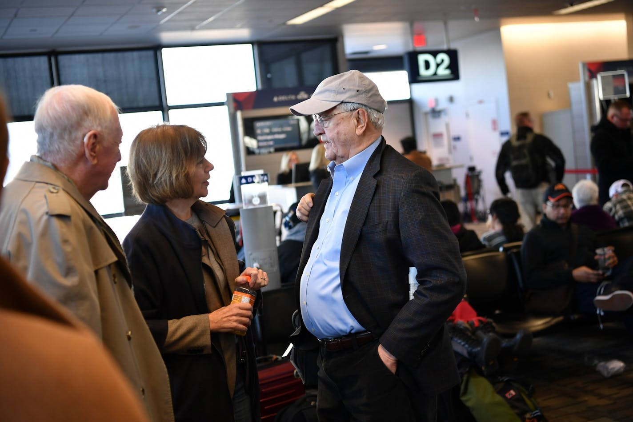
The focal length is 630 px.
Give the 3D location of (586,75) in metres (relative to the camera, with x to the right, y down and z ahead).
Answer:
(4.72, -2.36, 10.95)

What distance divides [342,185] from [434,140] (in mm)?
15460

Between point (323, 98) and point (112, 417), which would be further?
point (323, 98)

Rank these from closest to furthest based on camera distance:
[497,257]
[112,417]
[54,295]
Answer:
[112,417], [54,295], [497,257]

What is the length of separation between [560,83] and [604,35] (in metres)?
1.82

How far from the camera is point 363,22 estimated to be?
440 inches

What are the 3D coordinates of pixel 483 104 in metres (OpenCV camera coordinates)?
(3.82, -2.44, 14.34)

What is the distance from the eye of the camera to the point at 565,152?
13383 millimetres

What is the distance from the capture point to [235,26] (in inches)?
395

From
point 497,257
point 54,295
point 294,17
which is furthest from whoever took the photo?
point 294,17

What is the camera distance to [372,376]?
75.0 inches

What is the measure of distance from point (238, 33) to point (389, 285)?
9509mm

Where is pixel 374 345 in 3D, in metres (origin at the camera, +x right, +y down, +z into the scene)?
(0.18, 0.41, 1.93)

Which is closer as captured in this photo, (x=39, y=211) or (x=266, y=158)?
(x=39, y=211)

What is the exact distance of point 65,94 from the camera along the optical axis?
148 cm

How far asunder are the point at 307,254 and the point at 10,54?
9807 millimetres

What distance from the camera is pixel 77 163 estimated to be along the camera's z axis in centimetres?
149

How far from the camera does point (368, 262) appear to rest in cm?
192

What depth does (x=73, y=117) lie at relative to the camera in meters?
1.47

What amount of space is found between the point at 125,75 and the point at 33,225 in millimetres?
10241

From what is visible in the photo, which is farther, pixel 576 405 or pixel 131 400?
pixel 576 405

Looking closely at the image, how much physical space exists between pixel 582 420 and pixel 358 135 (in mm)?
2521

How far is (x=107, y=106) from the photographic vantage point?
1545 mm
